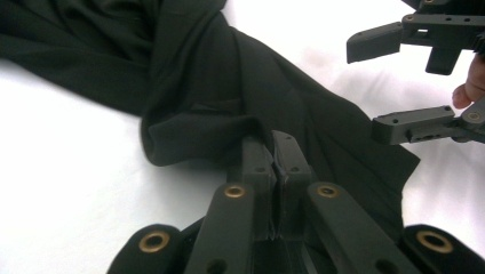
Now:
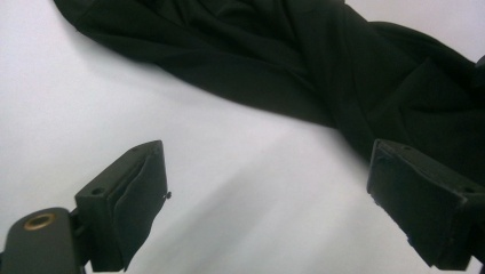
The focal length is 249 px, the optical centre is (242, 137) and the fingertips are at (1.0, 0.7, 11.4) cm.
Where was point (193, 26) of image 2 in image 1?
[70, 19]
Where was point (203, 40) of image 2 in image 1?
[76, 37]
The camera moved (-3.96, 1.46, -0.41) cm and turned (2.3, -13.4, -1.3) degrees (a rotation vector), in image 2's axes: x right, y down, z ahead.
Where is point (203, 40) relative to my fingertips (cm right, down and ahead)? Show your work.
Same point in image 1: (76, 37)
Lens distortion: small
Corrected for the turn = (76, 37) rotated by (-2.3, 13.4, 1.3) degrees = (153, 56)
Disparity in x = 153 − 203 = -50 px
Pixels from centre = 153 − 242 = -89 px
Depth = (focal length × move right − pixels from centre × move ahead) ÷ disparity = (249 × (-3.96) − (-89) × (-0.41)) ÷ (-50) = (-986.04 − 36.49) ÷ (-50) = -1022.53 ÷ (-50) = 20.5 cm
Right of the camera = (x − centre x) × depth ÷ focal length = (203 − 242) × 20.5 ÷ 249 = -3.2 cm
Down from the camera = (y − centre y) × depth ÷ focal length = (40 − 137) × 20.5 ÷ 249 = -8.0 cm
From the fingertips = (right, down, depth) − fingertips = (-3.2, -8.0, 20.5) − (1.0, 0.7, 11.4) = (-4.2, -8.7, 9.1) cm
If I closed now, would that point be between the fingertips? no
